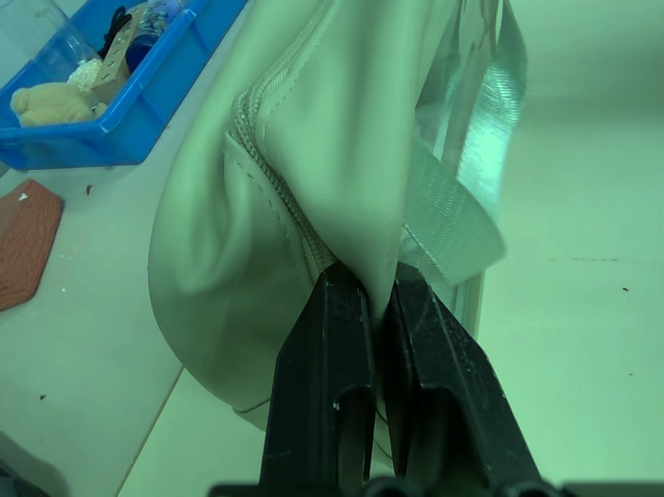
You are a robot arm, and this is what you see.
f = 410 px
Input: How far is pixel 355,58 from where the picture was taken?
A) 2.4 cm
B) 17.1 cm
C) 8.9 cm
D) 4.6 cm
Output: C
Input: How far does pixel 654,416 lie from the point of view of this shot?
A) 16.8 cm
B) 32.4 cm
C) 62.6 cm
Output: A
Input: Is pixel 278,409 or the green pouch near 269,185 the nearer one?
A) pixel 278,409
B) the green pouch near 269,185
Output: A
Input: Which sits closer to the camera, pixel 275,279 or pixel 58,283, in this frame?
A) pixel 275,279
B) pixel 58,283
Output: A
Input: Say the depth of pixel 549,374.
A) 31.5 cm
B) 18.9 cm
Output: B
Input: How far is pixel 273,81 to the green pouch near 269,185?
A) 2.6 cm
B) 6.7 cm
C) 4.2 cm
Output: A
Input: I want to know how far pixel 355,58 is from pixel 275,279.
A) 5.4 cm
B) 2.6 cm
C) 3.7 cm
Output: A
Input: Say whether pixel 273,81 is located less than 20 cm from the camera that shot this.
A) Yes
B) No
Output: A
